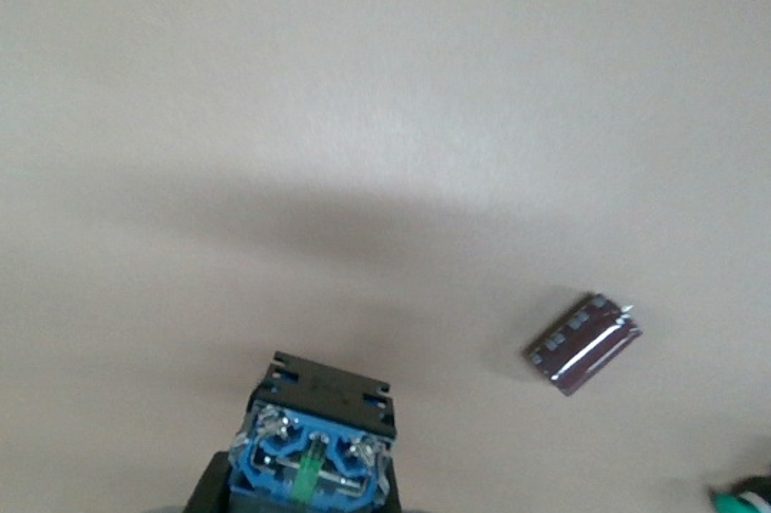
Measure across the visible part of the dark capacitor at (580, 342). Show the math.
Actual span ~ 5.3 cm
Opposite edges: (542, 376), (620, 307)
Span in pixels = sqrt((620 - 542)**2 + (376 - 307)**2) = 104 px
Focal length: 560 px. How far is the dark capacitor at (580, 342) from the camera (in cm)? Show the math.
Distance from the camera = focal length * actual span / span in pixels = 560 * 5.3 / 104 = 28.5 cm
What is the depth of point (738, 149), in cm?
28.2
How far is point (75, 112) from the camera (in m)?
0.299
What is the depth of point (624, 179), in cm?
28.9
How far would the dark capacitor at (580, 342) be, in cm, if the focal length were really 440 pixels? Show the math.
Distance from the camera = focal length * actual span / span in pixels = 440 * 5.3 / 104 = 22.4 cm
